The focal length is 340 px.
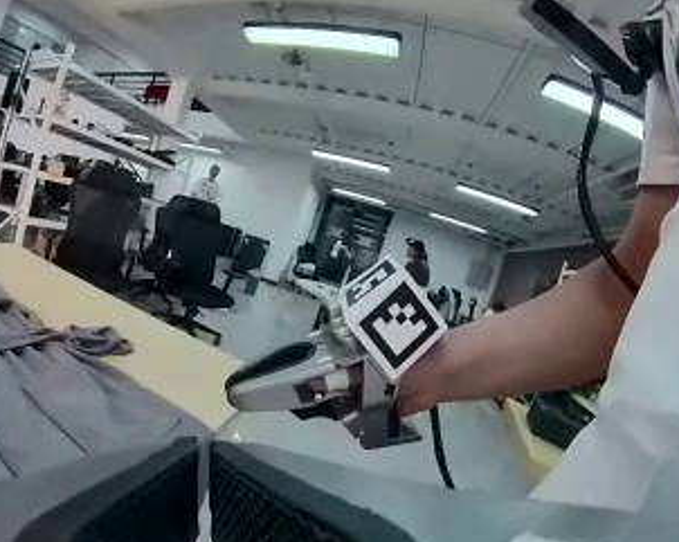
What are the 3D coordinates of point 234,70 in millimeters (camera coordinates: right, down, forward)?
(-1102, -2478, 3704)

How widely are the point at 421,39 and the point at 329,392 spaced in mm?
3026

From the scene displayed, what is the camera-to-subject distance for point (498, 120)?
3.570 m

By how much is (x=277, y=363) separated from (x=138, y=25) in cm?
377.0

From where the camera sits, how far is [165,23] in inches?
104.00

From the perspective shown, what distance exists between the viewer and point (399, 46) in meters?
2.175

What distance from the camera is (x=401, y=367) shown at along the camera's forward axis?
0.281 metres

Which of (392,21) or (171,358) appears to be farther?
(392,21)

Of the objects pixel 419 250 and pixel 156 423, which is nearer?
pixel 156 423

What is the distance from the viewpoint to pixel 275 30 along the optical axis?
86.54 inches

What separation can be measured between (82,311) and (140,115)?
9.901 ft

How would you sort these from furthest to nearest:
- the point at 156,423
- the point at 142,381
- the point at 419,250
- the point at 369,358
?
the point at 419,250, the point at 142,381, the point at 156,423, the point at 369,358

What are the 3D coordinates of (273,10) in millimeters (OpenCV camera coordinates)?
(-366, -2138, 2406)

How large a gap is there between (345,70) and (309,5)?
3.417ft

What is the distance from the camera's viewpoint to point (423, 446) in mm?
2434

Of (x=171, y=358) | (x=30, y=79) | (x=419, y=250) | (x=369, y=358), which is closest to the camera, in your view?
(x=369, y=358)

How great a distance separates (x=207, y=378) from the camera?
0.558 m

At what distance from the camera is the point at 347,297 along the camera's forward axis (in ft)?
0.994

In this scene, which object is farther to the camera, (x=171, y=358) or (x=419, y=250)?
(x=419, y=250)

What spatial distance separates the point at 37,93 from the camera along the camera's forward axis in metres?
1.804

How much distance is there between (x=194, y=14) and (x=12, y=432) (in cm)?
352.1

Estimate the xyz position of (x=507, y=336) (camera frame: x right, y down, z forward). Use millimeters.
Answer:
(154, 57, 321)

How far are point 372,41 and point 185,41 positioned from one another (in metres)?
2.224
